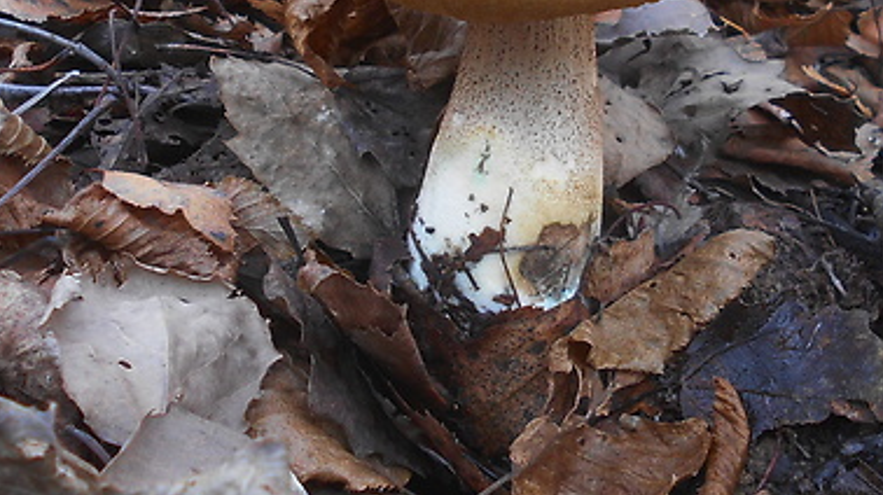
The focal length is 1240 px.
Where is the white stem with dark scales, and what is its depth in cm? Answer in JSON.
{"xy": [515, 166], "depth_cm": 25.7}
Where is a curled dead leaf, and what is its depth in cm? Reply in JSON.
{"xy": [673, 304], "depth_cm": 25.9}
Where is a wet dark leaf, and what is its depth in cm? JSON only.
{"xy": [797, 367], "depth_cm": 25.5}
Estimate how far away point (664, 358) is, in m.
0.25
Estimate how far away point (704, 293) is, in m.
0.26
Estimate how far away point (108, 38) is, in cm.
31.0
